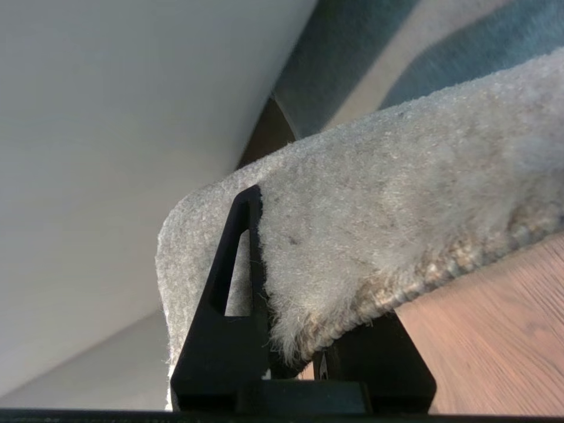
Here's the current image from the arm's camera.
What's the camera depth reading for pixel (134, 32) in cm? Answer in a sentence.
The z-distance from the camera to pixel (134, 32) is 14.2 cm.

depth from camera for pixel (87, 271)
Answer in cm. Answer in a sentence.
Pixel (87, 271) appears at a camera distance of 32.6 cm.

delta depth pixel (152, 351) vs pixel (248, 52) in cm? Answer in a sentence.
Subtracting the depth of pixel (248, 52) from that of pixel (152, 351) gives 47.4 cm.

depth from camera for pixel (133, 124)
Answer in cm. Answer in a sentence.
From the viewpoint of this photo, pixel (133, 124) is 18.9 cm away.

